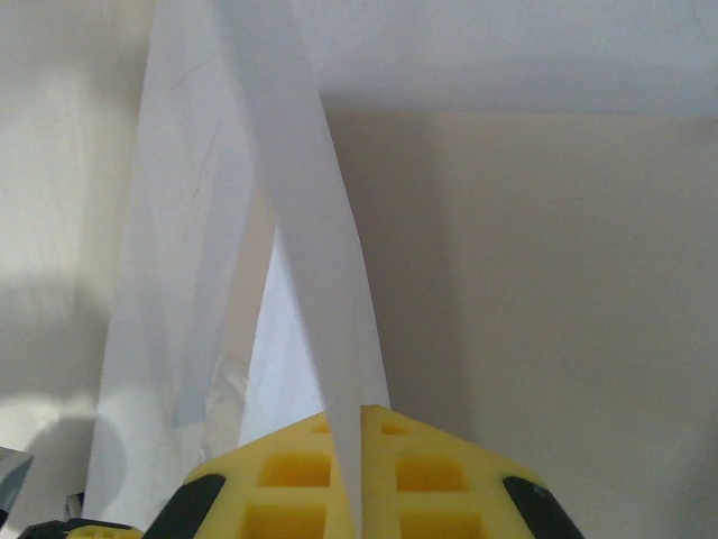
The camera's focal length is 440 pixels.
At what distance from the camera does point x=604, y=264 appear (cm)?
11.4 centimetres
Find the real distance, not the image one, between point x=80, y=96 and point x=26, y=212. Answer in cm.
14.1 centimetres
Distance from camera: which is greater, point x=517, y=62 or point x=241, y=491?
point x=517, y=62
